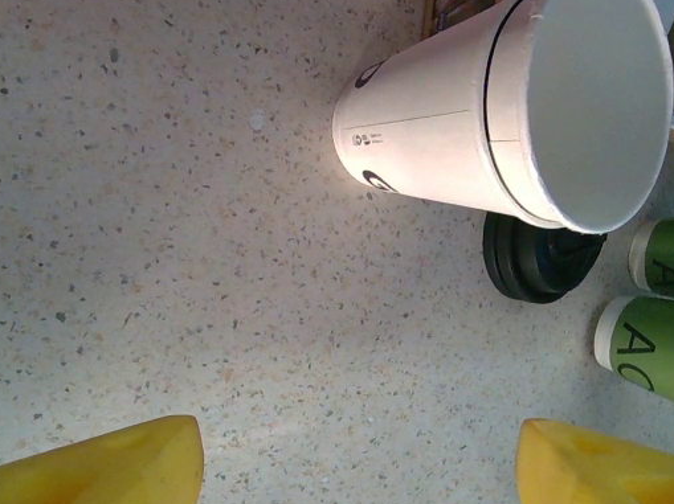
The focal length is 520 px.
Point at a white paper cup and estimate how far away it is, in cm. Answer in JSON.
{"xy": [529, 114], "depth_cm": 15.0}
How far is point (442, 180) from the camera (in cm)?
19.7
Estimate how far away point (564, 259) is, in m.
0.329
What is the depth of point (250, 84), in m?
0.234
